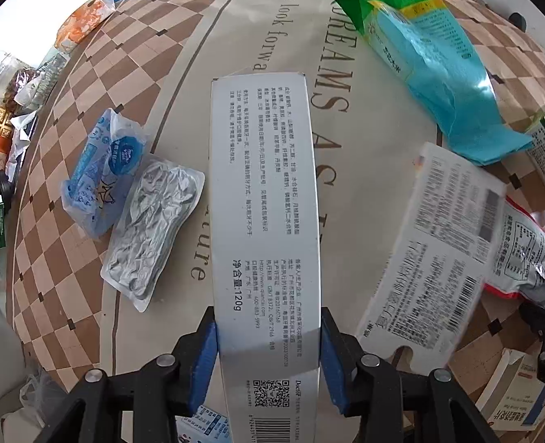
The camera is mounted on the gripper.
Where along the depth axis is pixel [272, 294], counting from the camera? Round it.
0.10 meters.

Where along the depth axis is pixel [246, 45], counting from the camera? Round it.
0.22 meters.

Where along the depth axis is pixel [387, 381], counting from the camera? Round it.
0.06 meters.

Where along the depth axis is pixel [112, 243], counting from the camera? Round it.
0.22 meters.

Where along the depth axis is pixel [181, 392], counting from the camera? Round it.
0.06 meters.

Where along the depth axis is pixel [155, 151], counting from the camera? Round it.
0.22 meters.

